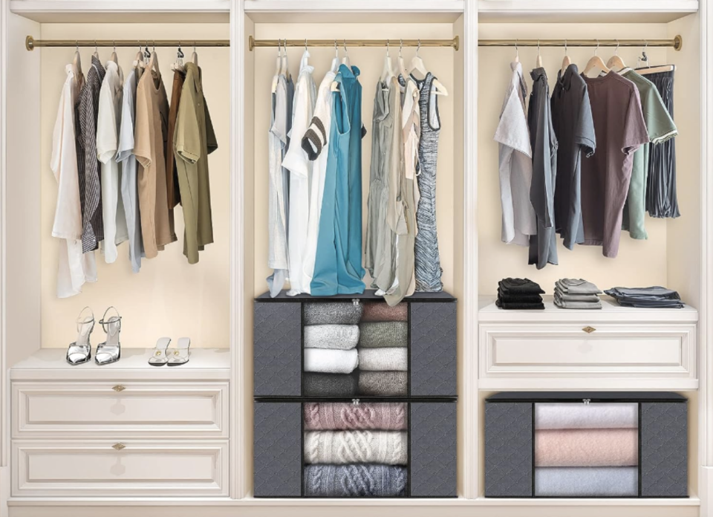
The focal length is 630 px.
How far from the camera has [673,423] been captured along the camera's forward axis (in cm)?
274

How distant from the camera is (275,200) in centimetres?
280

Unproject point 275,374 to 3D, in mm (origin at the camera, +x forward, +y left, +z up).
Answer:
(2748, 350, -504)

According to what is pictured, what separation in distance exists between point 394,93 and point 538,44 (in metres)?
0.78

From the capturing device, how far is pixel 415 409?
9.00ft

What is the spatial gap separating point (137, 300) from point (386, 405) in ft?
4.45

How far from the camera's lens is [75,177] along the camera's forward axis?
2779 millimetres

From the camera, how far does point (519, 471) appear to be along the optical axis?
2.74 metres

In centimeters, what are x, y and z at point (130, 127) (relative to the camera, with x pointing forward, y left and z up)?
(274, 98, 57)

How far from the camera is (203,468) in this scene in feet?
8.98

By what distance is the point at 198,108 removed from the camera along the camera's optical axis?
2.83 meters

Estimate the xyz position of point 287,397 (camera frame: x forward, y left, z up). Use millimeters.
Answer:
(2758, 302, -603)

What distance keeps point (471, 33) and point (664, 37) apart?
3.46ft

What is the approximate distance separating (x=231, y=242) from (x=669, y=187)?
77.5 inches

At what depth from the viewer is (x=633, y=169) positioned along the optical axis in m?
2.83

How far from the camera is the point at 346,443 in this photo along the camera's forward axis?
280 cm

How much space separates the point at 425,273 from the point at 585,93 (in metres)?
1.04

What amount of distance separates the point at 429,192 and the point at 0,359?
199cm
